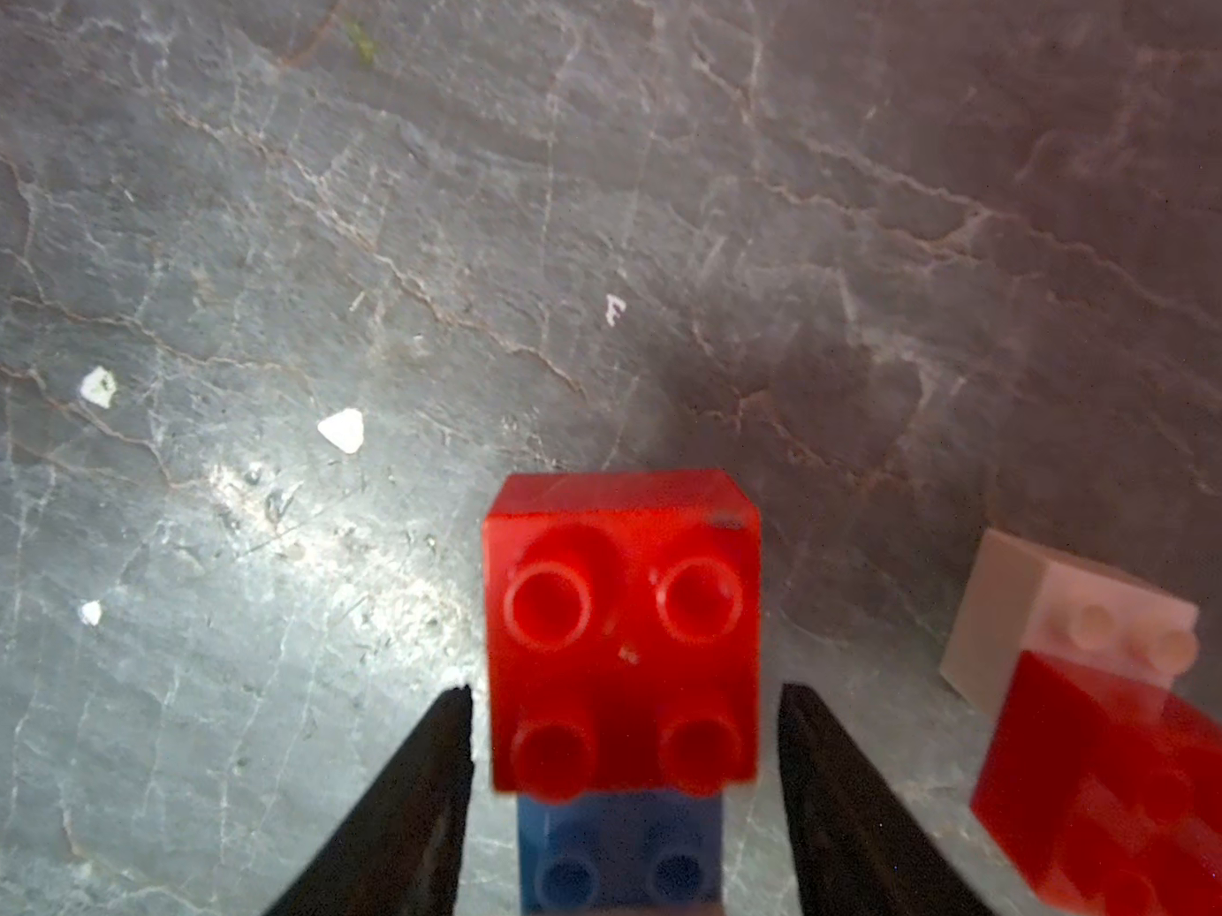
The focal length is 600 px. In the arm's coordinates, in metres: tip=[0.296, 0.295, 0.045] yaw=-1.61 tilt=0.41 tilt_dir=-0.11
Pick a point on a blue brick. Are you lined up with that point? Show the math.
Blue brick: at (621, 853)
Going straight down, the gripper lands at: (617, 635)
Error right in the picture: about 0.000 m
Error up in the picture: about -0.013 m
Picture right, in the arm's axes = (cos(yaw), sin(yaw)) = (cos(-1.61), sin(-1.61)) = (-0.039, -0.999)
Picture up, in the arm's axes = (-sin(yaw), cos(yaw)) = (0.999, -0.039)
Move = error right * picture right + error up * picture up = 0.000 * (-0.039, -0.999) + (-0.013) * (0.999, -0.039) = (-0.013, 0.001) m
Target = tip + move = (0.296, 0.295) + (-0.013, 0.001) = (0.283, 0.296) m
Length of the move = sqrt((-0.013)^2 + 0.001^2) = 0.013 m
Lined up (within 0.02 m)? 0.013 < 0.02, so yes
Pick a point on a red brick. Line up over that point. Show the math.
Red brick: at (621, 632)
Going straight down, the gripper lands at: (617, 635)
Error right in the picture: about -0.001 m
Error up in the picture: about 0.027 m
Picture right, in the arm's axes = (cos(yaw), sin(yaw)) = (cos(-1.61), sin(-1.61)) = (-0.039, -0.999)
Picture up, in the arm's axes = (-sin(yaw), cos(yaw)) = (0.999, -0.039)
Move = error right * picture right + error up * picture up = -0.001 * (-0.039, -0.999) + 0.027 * (0.999, -0.039) = (0.027, 0.000) m
Target = tip + move = (0.296, 0.295) + (0.027, 0.000) = (0.323, 0.295) m
Length of the move = sqrt(0.027^2 + 0.000^2) = 0.027 m
Lined up before the move (within 0.02 m)? 0.027 >= 0.02, so no
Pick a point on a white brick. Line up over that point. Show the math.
White brick: at (1054, 606)
Going straight down, the gripper lands at: (617, 635)
Error right in the picture: about 0.081 m
Error up in the picture: about 0.013 m
Picture right, in the arm's axes = (cos(yaw), sin(yaw)) = (cos(-1.61), sin(-1.61)) = (-0.039, -0.999)
Picture up, in the arm's axes = (-sin(yaw), cos(yaw)) = (0.999, -0.039)
Move = error right * picture right + error up * picture up = 0.081 * (-0.039, -0.999) + 0.013 * (0.999, -0.039) = (0.010, -0.081) m
Target = tip + move = (0.296, 0.295) + (0.010, -0.081) = (0.306, 0.214) m
Length of the move = sqrt(0.010^2 + (-0.081)^2) = 0.082 m
Lined up before the move (within 0.02 m)? 0.082 >= 0.02, so no
